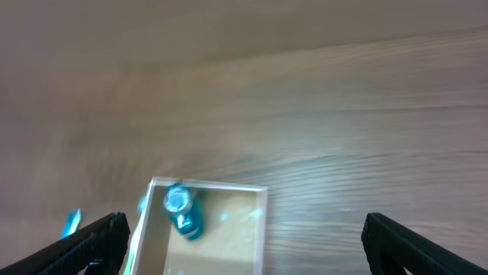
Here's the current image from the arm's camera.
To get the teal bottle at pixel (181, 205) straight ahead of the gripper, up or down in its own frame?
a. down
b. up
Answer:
a
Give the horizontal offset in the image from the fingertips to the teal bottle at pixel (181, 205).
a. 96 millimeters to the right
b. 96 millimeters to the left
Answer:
b
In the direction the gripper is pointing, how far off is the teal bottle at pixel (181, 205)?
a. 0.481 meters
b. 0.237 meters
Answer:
b
